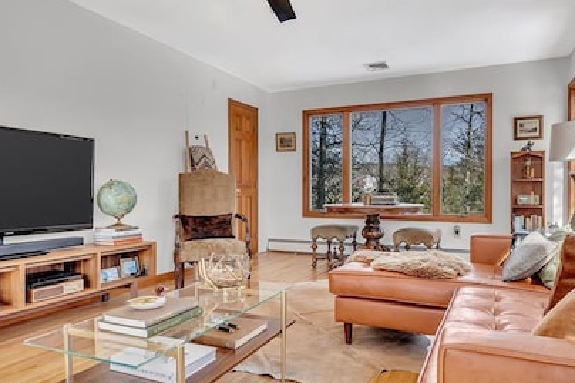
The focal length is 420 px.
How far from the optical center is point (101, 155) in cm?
380

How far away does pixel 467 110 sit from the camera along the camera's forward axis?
531 centimetres

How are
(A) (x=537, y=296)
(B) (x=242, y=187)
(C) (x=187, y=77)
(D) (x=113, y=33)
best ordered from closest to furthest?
(A) (x=537, y=296) → (D) (x=113, y=33) → (C) (x=187, y=77) → (B) (x=242, y=187)

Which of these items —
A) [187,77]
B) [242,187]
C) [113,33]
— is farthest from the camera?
[242,187]

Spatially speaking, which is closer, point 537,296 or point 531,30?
point 537,296

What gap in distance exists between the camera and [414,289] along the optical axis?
2295mm

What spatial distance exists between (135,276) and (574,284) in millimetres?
3273

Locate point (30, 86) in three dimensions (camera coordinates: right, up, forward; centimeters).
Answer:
(-194, 80, 325)

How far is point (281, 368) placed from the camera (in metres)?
2.20

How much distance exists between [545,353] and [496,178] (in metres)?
4.82

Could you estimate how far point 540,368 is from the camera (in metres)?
0.78

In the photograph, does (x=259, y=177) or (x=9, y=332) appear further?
(x=259, y=177)

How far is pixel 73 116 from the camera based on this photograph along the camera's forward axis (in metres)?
3.55

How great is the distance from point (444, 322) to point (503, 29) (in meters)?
3.41

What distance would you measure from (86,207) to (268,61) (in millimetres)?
2685

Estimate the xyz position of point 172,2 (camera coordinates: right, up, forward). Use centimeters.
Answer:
(-93, 156, 348)

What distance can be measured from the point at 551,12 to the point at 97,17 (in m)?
4.00

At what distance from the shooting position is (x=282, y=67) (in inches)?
208

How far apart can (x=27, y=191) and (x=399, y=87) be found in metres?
4.48

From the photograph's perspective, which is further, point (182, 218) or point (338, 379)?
point (182, 218)

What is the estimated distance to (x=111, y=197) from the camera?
3646mm

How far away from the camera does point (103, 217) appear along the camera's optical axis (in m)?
3.77

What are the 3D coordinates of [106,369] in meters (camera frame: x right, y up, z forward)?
(-0.74, -0.73, 1.73)
